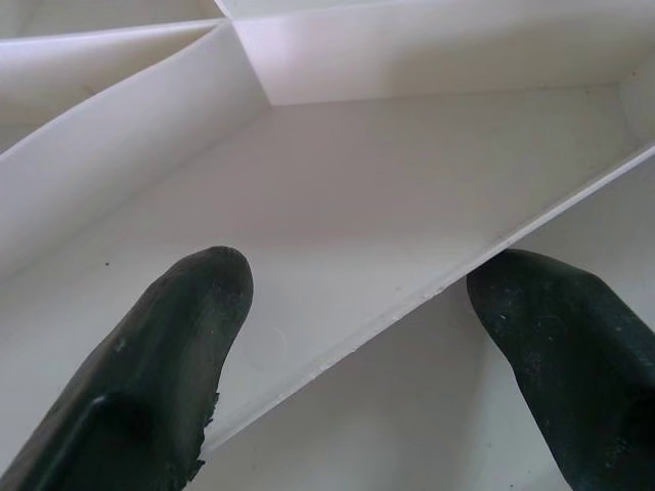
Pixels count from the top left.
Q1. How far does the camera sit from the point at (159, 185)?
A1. Roughly 0.153 m.

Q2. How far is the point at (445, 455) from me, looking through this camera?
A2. Roughly 0.094 m.

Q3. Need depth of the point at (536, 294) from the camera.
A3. Roughly 0.074 m.

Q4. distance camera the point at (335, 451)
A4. Roughly 0.098 m.

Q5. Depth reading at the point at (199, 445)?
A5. Roughly 0.076 m.

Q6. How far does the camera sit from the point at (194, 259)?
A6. Roughly 0.085 m.

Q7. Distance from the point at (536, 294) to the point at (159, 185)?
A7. Roughly 0.131 m.

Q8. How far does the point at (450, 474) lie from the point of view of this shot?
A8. Roughly 0.093 m.

